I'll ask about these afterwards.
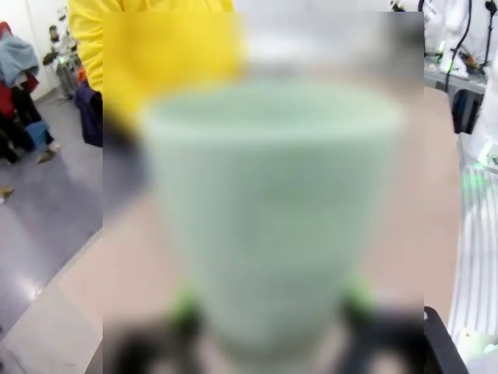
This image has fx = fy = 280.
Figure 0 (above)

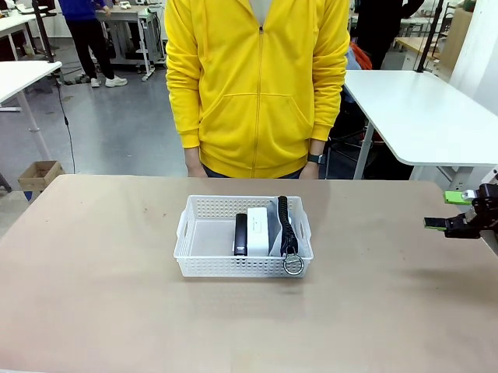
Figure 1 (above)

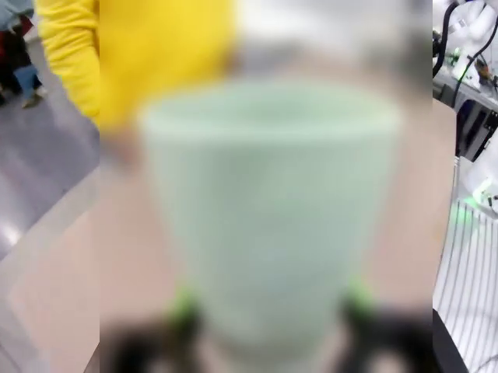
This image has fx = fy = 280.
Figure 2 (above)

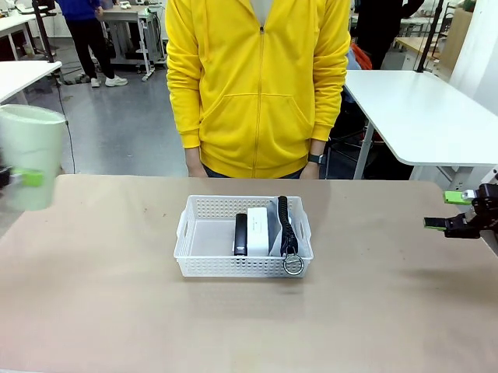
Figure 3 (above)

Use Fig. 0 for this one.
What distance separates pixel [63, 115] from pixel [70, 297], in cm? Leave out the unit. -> 394
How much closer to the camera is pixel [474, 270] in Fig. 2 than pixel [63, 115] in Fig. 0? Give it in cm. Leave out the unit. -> 275
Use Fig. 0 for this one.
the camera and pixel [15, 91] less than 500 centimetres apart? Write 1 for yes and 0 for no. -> 1
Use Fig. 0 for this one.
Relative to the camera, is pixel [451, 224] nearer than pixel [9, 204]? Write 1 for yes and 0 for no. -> 1
